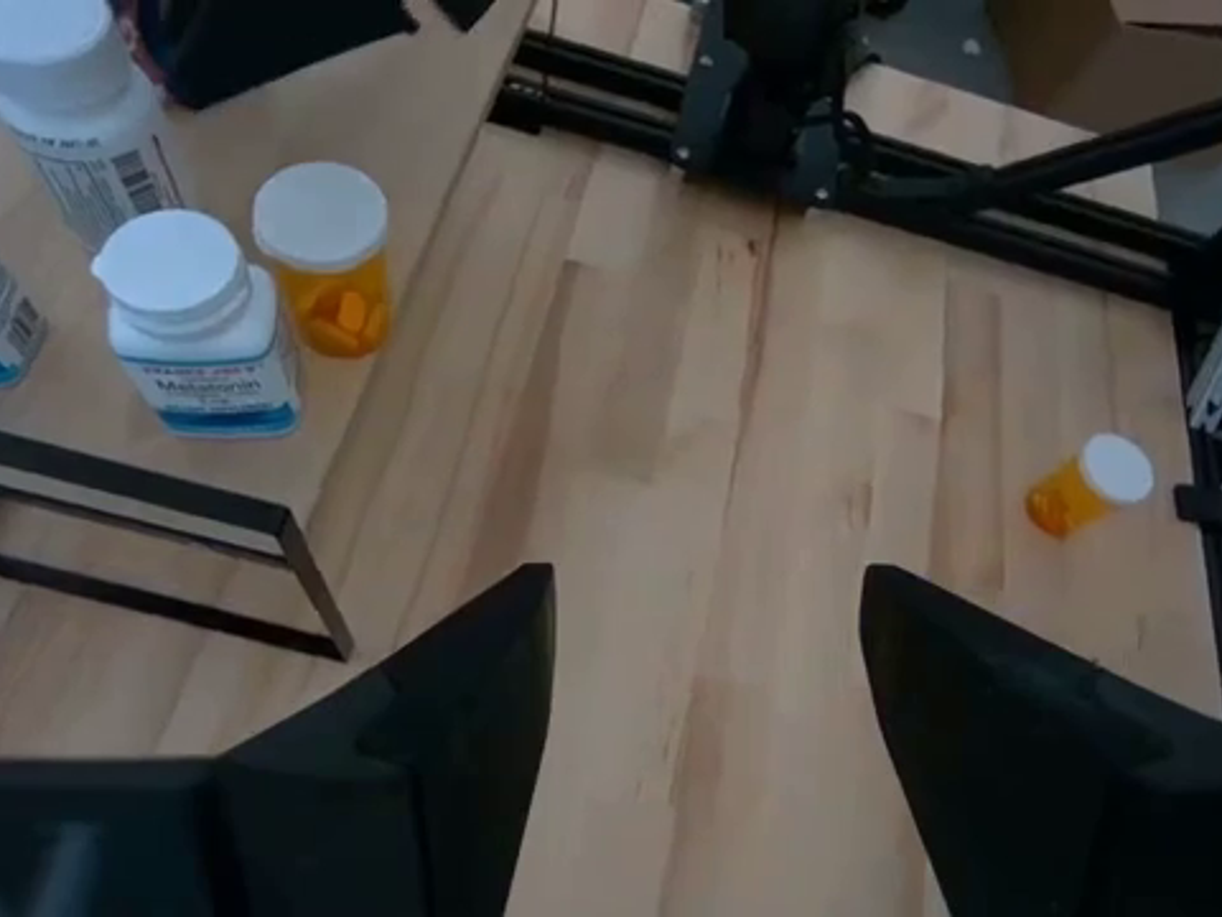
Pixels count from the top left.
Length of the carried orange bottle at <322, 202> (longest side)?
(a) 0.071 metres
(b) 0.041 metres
a
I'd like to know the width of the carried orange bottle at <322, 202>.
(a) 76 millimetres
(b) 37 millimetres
b
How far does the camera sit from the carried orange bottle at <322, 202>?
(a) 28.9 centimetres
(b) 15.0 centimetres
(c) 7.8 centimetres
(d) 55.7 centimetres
a
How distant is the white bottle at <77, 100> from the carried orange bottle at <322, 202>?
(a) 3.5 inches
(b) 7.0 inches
a
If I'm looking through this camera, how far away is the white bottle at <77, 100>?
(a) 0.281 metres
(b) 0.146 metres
a
